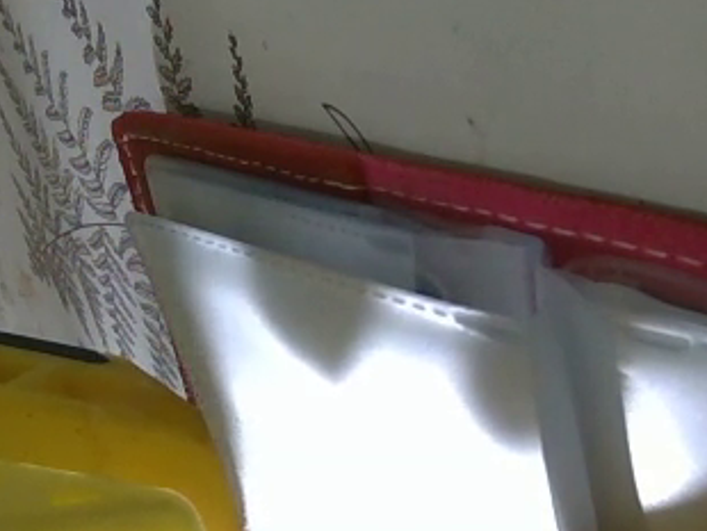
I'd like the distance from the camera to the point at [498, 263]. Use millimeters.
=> 73
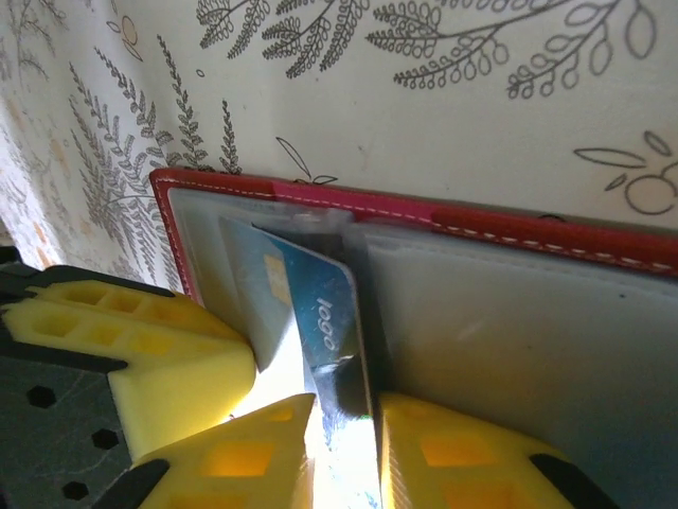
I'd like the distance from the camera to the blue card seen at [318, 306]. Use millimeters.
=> 89
